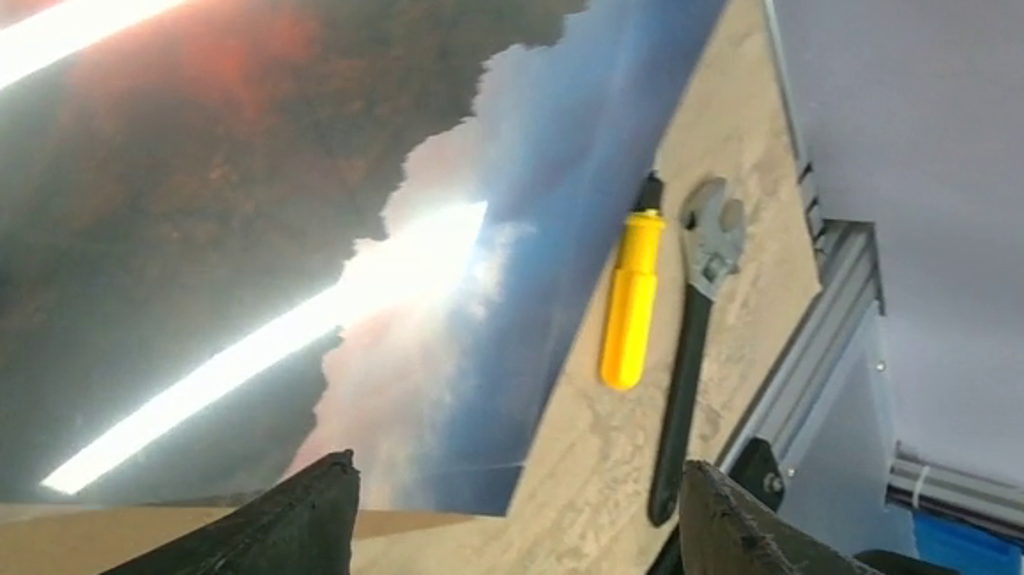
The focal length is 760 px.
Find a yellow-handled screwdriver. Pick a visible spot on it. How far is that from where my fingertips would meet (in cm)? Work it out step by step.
Where the fingertips would meet: at (519, 471), depth ≈ 14.8 cm
Yellow-handled screwdriver: at (634, 282), depth ≈ 35.3 cm
Forward = object depth - fingertip depth = 35.3 - 14.8 = 20.5 cm
Right of the fingertips ≈ 4.2 cm
Down from the fingertips ≈ -5.4 cm
Straight-line distance = √(forward² + right² + down²) = √(20.5² + 4.2² + (-5.4)²) = 21.6 cm
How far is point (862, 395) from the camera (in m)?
0.643
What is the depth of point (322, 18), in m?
0.224
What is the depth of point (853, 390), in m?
0.621
